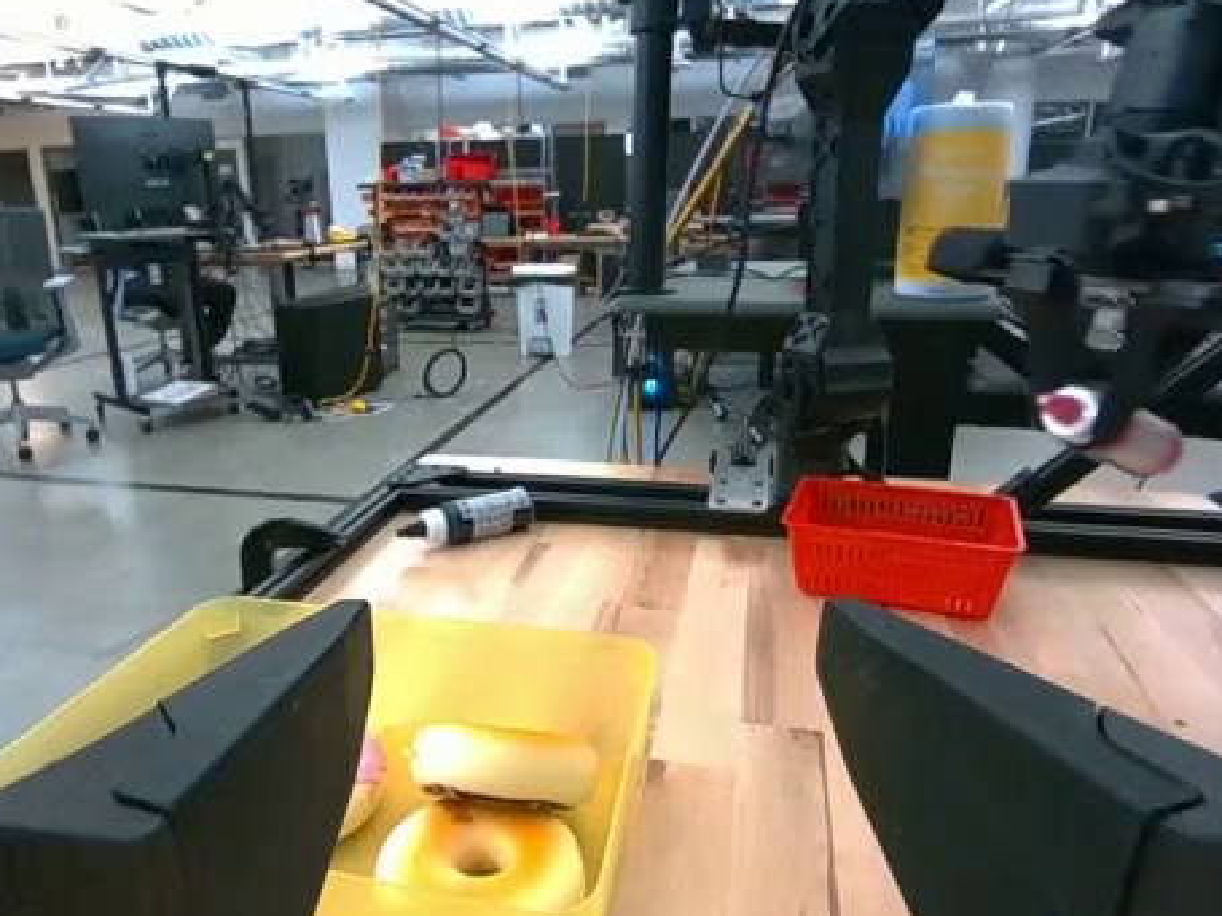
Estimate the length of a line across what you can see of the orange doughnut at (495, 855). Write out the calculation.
Physical size ≈ 7.9 cm
Edge pixels: (390, 833), (582, 869)
Size in pixels = √((582 - 390)² + (869 - 833)²) = 195 px
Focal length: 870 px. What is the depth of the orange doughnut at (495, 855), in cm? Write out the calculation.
Distance from the camera = focal length · physical size / size in pixels = 870 · 7.9 / 195 = 35.2 cm
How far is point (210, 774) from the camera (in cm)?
6.3
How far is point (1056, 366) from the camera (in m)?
0.454
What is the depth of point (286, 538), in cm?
68.2
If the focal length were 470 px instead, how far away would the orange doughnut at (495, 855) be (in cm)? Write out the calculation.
Distance from the camera = focal length · physical size / size in pixels = 470 · 7.9 / 195 = 19.0 cm
